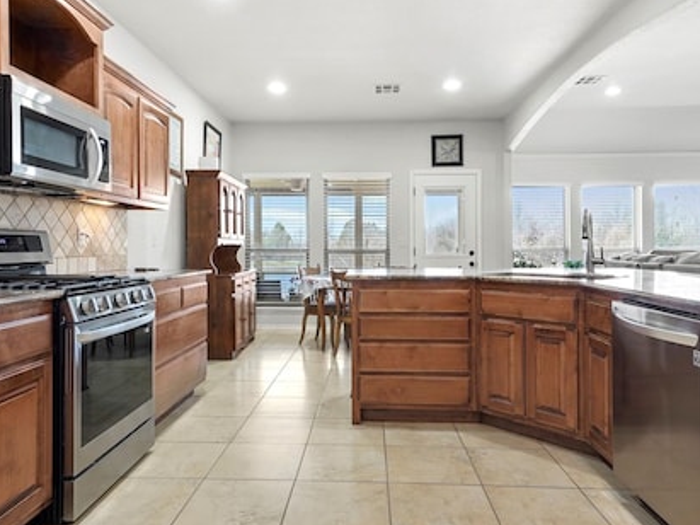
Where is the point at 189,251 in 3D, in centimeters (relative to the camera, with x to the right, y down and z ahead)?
(-165, -12, 502)

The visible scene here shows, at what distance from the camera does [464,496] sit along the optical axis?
86.2 inches

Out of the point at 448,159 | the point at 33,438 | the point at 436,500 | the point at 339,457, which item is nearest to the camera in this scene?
the point at 33,438

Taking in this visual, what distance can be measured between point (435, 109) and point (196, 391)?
14.4 ft

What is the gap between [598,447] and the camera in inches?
97.5

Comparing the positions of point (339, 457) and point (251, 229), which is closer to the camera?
point (339, 457)

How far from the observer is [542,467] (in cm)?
248

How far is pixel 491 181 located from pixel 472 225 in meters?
0.65

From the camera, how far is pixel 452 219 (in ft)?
22.3

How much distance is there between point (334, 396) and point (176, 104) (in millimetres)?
3255

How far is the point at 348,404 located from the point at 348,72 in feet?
10.5

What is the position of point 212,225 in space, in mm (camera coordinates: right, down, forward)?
(-1402, -376, 4951)

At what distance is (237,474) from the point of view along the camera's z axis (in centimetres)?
240

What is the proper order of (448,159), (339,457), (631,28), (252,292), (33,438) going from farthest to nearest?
(448,159) > (252,292) > (631,28) > (339,457) > (33,438)

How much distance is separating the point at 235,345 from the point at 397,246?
282 cm

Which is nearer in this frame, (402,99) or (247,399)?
(247,399)

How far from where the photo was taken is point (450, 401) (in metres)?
3.08

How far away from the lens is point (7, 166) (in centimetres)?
196

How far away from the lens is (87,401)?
2046 mm

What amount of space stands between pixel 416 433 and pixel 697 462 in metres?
1.51

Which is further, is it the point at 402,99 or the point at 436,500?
the point at 402,99

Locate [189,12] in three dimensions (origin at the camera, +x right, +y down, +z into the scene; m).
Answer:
(-1.17, -1.83, 3.51)

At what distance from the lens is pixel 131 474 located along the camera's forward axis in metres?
2.39
